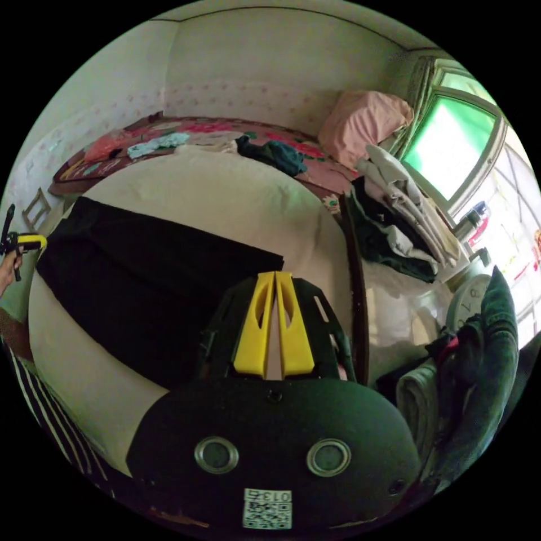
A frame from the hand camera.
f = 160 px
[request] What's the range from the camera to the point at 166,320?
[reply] Roughly 21.6 centimeters
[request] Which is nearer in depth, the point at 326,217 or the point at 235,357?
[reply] The point at 235,357
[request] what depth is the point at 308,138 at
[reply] Roughly 142.5 centimeters
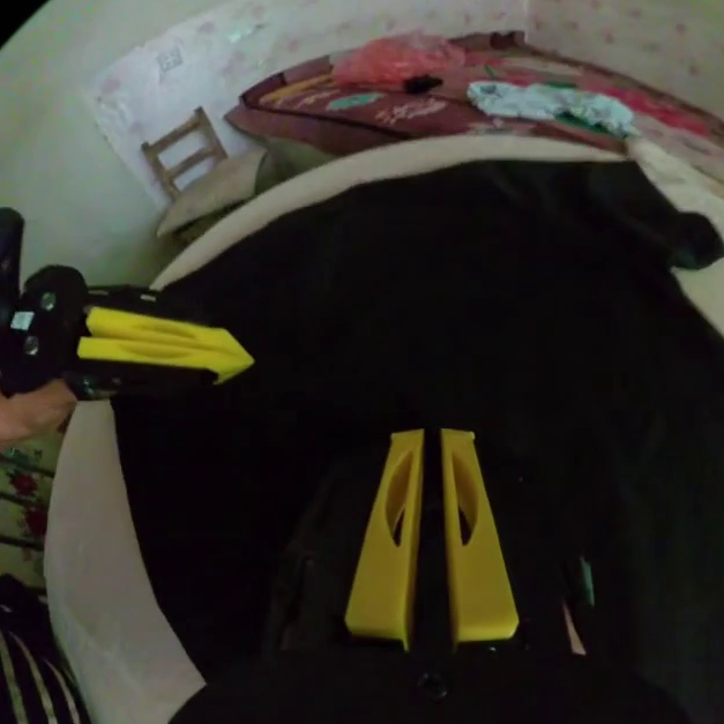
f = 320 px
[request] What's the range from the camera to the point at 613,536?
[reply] Roughly 11.4 centimeters
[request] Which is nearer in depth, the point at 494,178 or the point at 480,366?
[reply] The point at 480,366
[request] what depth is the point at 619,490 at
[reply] Roughly 12.6 centimeters
